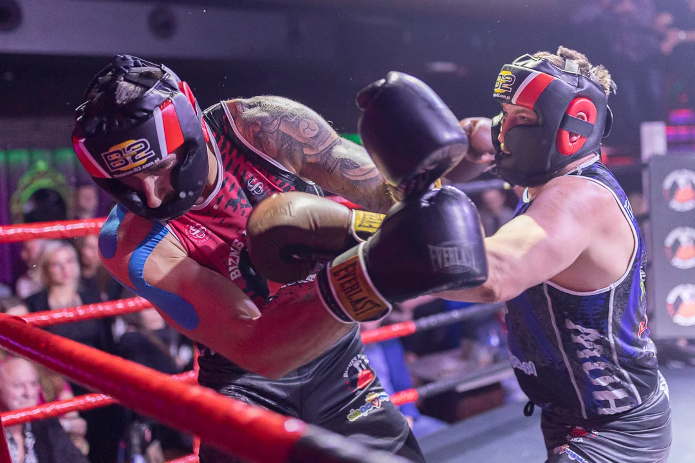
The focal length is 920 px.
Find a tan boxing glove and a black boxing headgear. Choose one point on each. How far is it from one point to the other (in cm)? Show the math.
Tan boxing glove: at (303, 233), depth ≈ 149.3 cm
Black boxing headgear: at (145, 138), depth ≈ 161.3 cm
Difference across the image ≈ 32.9 cm
Depth difference = 161.3 − 149.3 = 12.0 cm
Straight-line distance = √(difference across the image² + depth difference²) = √(32.9² + 12.0²) = 35.0 cm
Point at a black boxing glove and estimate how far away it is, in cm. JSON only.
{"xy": [408, 258], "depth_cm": 138.5}
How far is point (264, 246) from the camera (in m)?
1.495
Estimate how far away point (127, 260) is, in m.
1.703
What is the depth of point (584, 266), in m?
1.741
